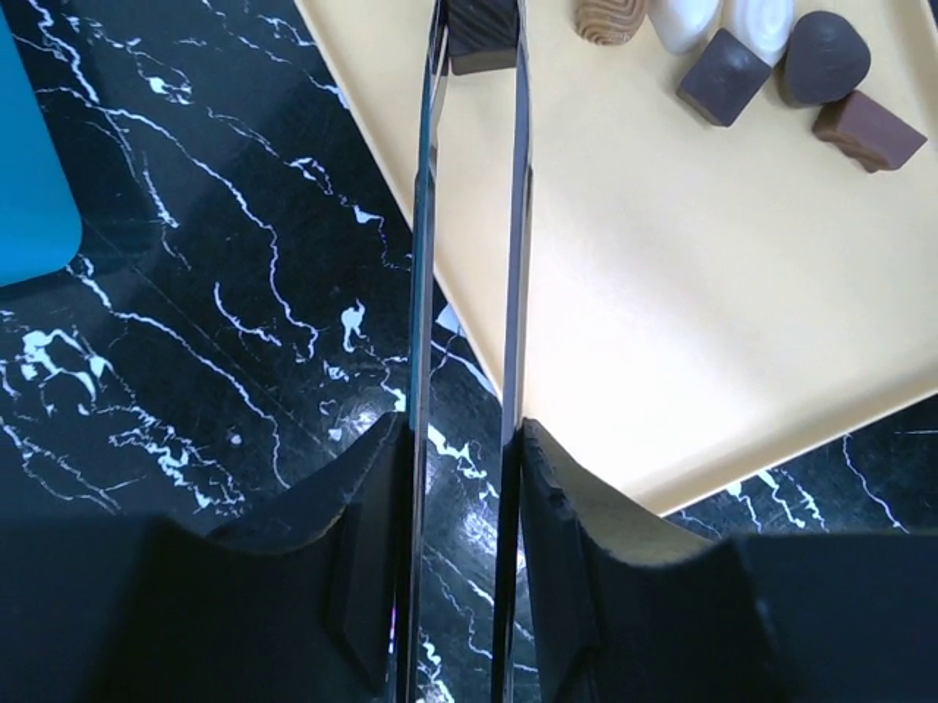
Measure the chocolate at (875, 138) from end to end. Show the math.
Physical span ≈ 3.9 cm
Endpoints: (826, 105), (907, 160)
Apparent span = sqrt((907 - 826)^2 + (160 - 105)^2) = 98 px
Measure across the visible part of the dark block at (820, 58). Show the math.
Physical span ≈ 3.2 cm
Endpoints: (784, 58), (871, 58)
Apparent span = 871 - 784 = 87 px
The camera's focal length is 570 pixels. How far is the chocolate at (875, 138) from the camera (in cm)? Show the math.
Depth = focal length * physical span / apparent span = 570 * 3.9 / 98 = 22.7 cm
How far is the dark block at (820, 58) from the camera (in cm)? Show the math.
Depth = focal length * physical span / apparent span = 570 * 3.2 / 87 = 21.0 cm
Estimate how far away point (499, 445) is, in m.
0.273
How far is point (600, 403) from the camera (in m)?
0.264
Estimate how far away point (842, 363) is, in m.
0.258
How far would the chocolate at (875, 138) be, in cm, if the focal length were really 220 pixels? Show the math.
Depth = focal length * physical span / apparent span = 220 * 3.9 / 98 = 8.8 cm
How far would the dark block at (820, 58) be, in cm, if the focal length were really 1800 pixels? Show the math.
Depth = focal length * physical span / apparent span = 1800 * 3.2 / 87 = 66.2 cm
